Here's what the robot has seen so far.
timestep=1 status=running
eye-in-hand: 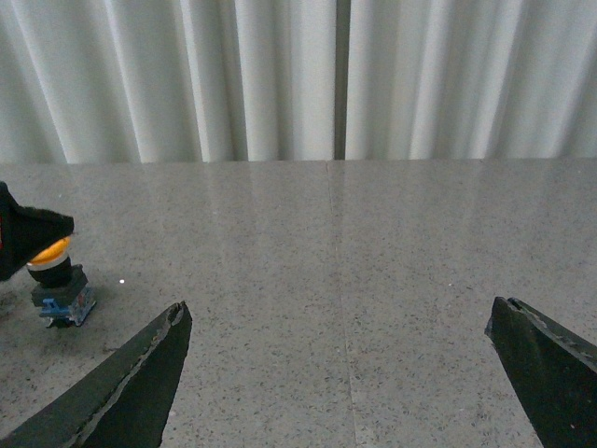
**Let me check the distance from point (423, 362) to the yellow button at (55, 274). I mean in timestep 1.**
29.3 cm.

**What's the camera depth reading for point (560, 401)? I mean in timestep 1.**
7.7 cm.

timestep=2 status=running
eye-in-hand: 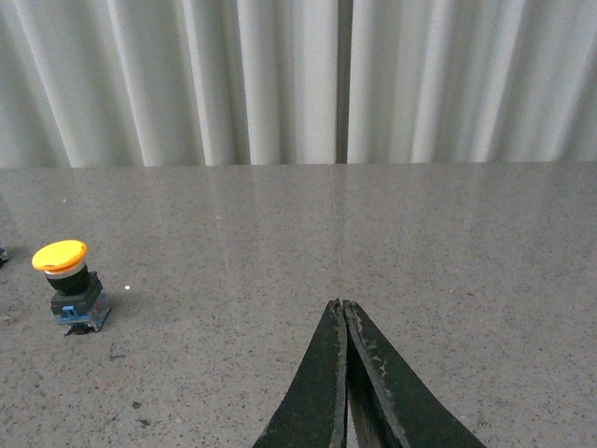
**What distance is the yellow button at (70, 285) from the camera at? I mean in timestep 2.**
29.1 cm.

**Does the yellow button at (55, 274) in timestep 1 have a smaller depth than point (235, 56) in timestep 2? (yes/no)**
Yes.

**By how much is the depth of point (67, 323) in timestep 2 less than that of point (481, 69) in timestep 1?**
29.9 cm.

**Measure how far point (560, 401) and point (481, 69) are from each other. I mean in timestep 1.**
65.5 cm.

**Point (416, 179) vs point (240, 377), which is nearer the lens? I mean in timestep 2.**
Point (240, 377).

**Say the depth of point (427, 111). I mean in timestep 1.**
62.3 cm.

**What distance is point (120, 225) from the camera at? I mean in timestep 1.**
46.3 cm.

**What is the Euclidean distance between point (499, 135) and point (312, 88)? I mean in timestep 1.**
35.1 cm.

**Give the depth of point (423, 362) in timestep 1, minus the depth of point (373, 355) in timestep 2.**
20.6 cm.

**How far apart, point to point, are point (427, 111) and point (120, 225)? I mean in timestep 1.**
50.6 cm.

